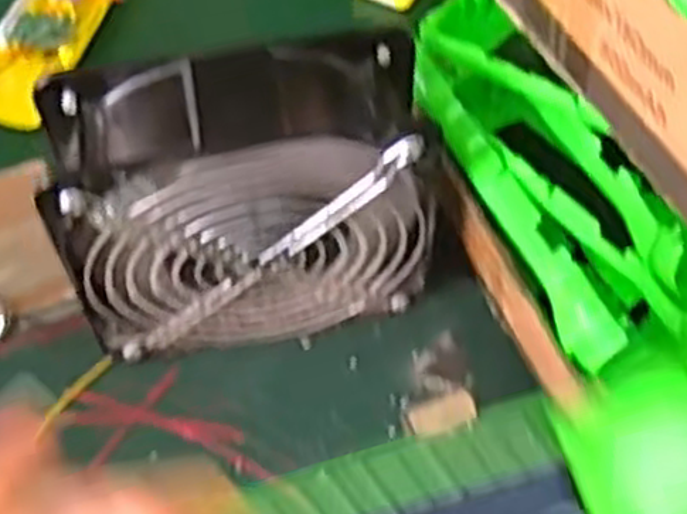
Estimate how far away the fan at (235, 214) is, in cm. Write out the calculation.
Edge pixels: (39, 214), (436, 158)
Physical size ≈ 17.0 cm
Size in the image = √((436 - 39)² + (214 - 158)²) = 401 px
Focal length ≈ 1010 px
Distance = focal length × physical size / size in the image = 1010 × 17.0 / 401 = 42.8 cm
